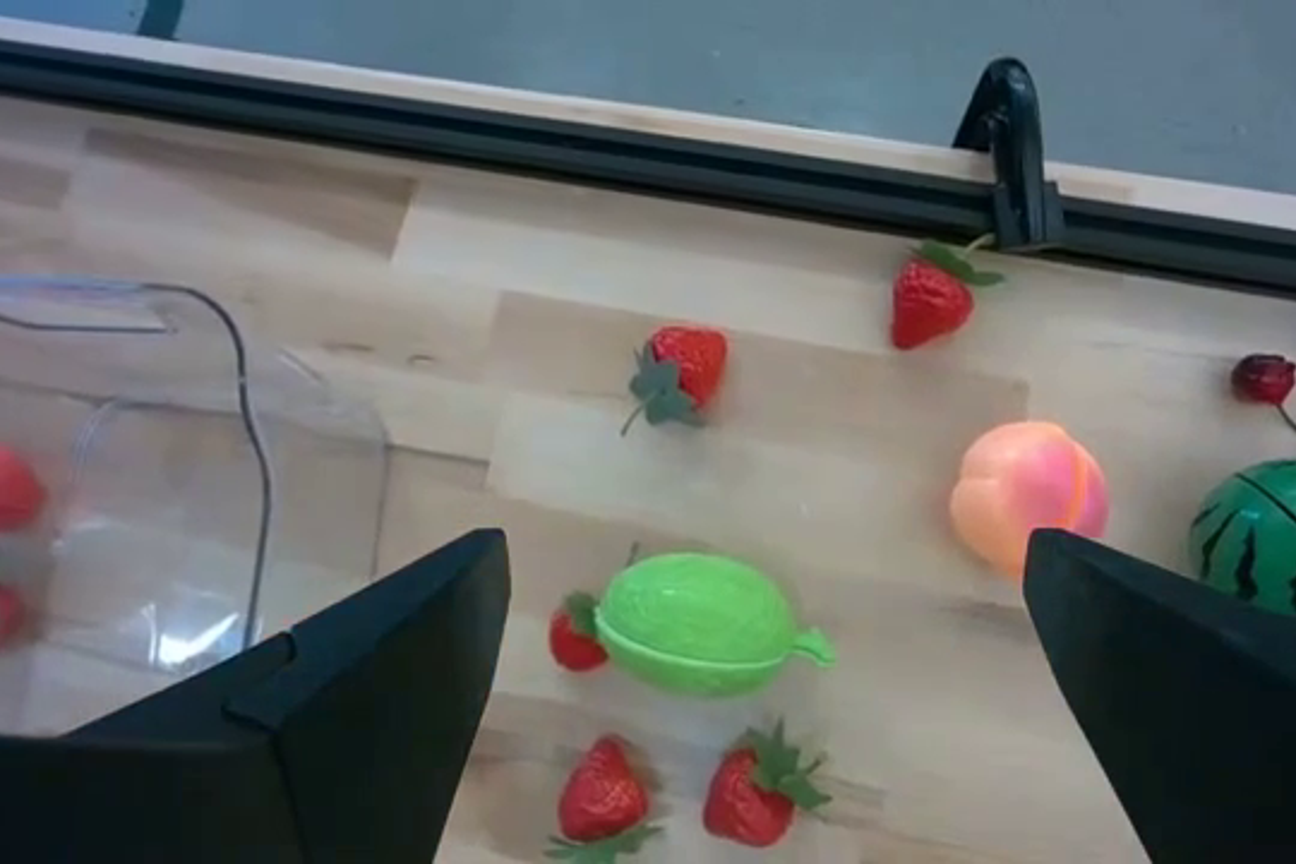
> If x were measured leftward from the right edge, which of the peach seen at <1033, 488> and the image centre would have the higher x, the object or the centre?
The centre.
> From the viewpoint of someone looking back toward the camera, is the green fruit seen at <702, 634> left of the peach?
No.
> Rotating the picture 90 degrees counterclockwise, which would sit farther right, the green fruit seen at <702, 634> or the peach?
The green fruit.
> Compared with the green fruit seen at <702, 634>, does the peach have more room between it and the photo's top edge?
No.
